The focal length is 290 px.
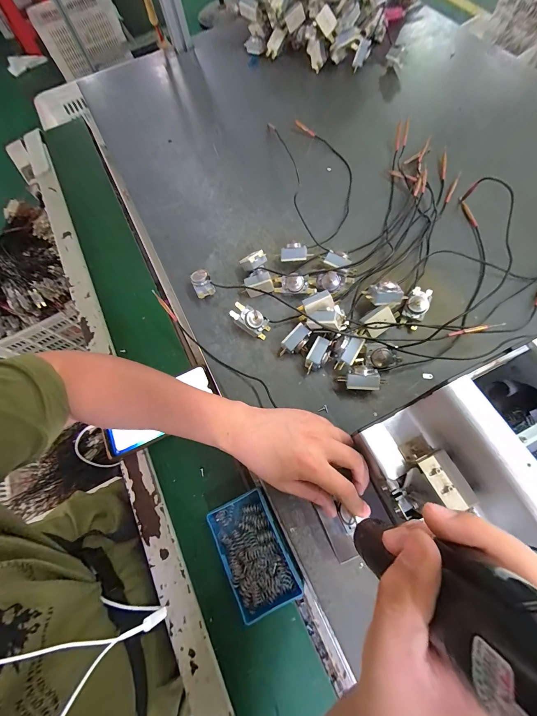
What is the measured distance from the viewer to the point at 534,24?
52.70 inches

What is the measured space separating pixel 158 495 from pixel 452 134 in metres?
0.822

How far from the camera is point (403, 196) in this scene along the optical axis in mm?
469

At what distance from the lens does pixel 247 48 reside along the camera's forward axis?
26.53 inches

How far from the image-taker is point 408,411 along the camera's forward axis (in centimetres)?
27.9

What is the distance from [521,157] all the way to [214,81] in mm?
720

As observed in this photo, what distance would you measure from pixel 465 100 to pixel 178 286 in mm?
689

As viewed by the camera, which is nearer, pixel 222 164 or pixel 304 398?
pixel 304 398

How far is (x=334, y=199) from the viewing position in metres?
0.495

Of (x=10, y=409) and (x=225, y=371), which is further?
(x=225, y=371)

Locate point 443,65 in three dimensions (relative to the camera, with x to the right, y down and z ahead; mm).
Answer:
(364, -609, 602)

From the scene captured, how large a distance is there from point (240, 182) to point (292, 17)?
433 mm

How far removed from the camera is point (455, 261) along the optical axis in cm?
42.5

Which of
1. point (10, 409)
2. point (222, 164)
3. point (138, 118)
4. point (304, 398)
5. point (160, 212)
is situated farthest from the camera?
point (138, 118)

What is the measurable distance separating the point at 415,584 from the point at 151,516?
339 millimetres

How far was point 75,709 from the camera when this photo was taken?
229 millimetres

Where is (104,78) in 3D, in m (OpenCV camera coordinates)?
(-0.403, -0.686, 0.710)

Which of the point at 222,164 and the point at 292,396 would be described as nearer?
the point at 292,396

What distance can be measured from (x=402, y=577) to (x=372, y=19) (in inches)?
35.86

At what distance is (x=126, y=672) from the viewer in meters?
0.285

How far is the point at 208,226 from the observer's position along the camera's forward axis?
48.6cm

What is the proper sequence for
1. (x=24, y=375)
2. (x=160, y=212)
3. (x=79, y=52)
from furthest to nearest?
(x=79, y=52) → (x=160, y=212) → (x=24, y=375)

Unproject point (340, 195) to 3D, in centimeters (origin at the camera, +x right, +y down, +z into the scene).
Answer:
(12.3, -27.6, 49.2)
